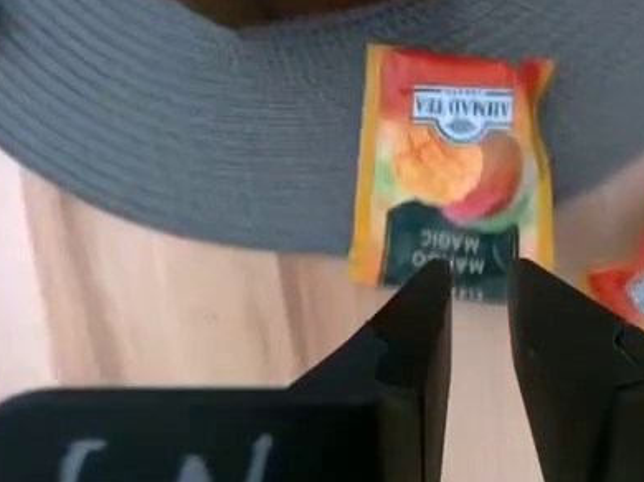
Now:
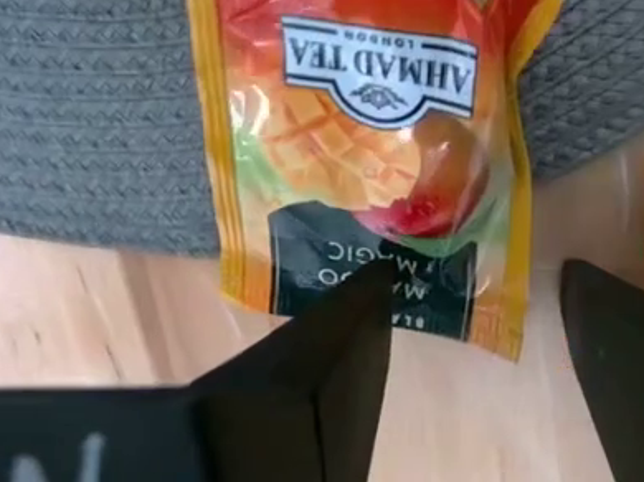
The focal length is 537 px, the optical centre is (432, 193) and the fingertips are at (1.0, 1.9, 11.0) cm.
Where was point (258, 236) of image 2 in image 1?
[378, 229]
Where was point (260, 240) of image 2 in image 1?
[378, 232]
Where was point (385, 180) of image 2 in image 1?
[461, 180]
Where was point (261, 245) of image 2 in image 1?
[379, 236]
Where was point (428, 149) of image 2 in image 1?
[487, 156]
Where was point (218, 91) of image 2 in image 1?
[372, 133]
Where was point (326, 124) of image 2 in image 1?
[429, 146]
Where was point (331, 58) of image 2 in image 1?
[436, 106]
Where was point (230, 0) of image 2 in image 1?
[389, 81]
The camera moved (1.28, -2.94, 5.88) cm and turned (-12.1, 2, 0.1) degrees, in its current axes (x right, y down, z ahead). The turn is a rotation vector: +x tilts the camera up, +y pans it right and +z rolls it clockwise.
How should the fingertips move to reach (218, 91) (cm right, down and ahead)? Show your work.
In image 1: (372, 133)
Lens distortion: small
With the camera's turn undone = (372, 133) rotated by (12.1, -2, -0.1) degrees = (349, 13)
Parallax in x = 349 - 218 = 131 px
Pixels from centre = 349 - 432 = -83 px
Depth = (focal length × move right - pixels from centre × move ahead) / parallax = (537 × 1.28 - (-83) × 5.88) / 131 = (687.36 - (-488.04)) / 131 = 1175.4 / 131 = 9.0 cm
Right of the camera = (x - centre x) × depth / focal length = (218 - 432) × 9.0 / 537 = -3.6 cm
Down from the camera = (y - centre y) × depth / focal length = (91 - 193) × 9.0 / 537 = -1.7 cm
From the fingertips = (right, down, depth) - fingertips = (-3.6, -1.7, 9.0) - (1.0, 1.9, 11.0) = (-4.6, -3.6, -2.0) cm
Between the fingers? no
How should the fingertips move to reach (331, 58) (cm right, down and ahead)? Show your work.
In image 1: (436, 106)
Lens distortion: small
With the camera's turn undone = (436, 106) rotated by (12.1, -2, -0.1) degrees = (417, -16)
Parallax in x = 417 - 331 = 86 px
Pixels from centre = 417 - 432 = -15 px
Depth = (focal length × move right - pixels from centre × move ahead) / parallax = (537 × 1.28 - (-15) × 5.88) / 86 = (687.36 - (-88.2)) / 86 = 775.56 / 86 = 9.0 cm
Right of the camera = (x - centre x) × depth / focal length = (331 - 432) × 9.0 / 537 = -1.7 cm
Down from the camera = (y - centre y) × depth / focal length = (58 - 193) × 9.0 / 537 = -2.3 cm
From the fingertips = (right, down, depth) - fingertips = (-1.7, -2.3, 9.0) - (1.0, 1.9, 11.0) = (-2.7, -4.2, -2.0) cm
Between the fingers? no
